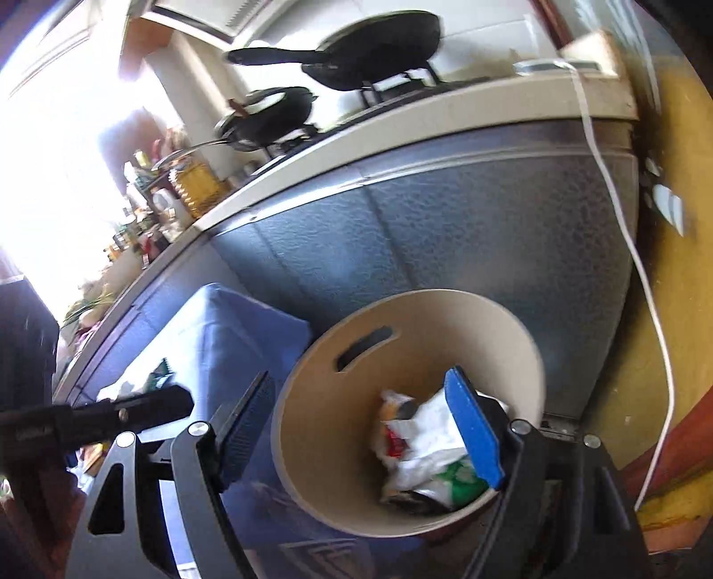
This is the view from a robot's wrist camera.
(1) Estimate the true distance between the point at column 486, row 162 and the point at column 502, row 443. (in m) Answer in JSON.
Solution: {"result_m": 0.296}
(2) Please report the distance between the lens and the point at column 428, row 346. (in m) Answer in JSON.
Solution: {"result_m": 0.284}
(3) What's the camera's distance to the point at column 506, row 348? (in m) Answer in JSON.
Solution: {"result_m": 0.196}
